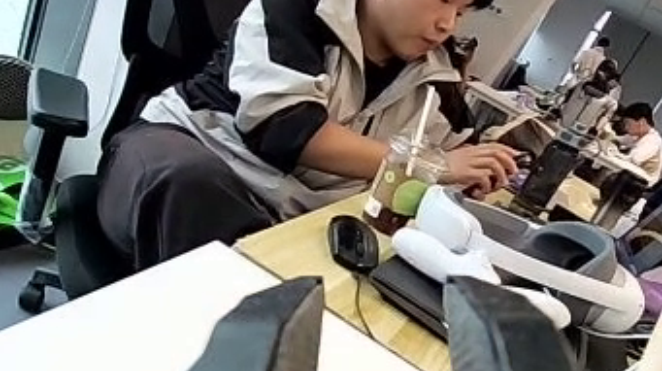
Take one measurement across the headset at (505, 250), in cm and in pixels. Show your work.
True span ≈ 29.8 cm
Edge pixels: (417, 223), (643, 293)
Span in the image = √((643 - 417)² + (293 - 223)²) = 237 px
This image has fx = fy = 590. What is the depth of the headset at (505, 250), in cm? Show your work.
Depth = focal length × true span / span in the image = 590 × 29.8 / 237 = 74.2 cm
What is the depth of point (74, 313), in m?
0.403
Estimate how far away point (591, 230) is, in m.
0.809
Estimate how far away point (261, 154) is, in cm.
100.8
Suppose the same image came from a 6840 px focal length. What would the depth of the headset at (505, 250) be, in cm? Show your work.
Depth = focal length × true span / span in the image = 6840 × 29.8 / 237 = 860.1 cm
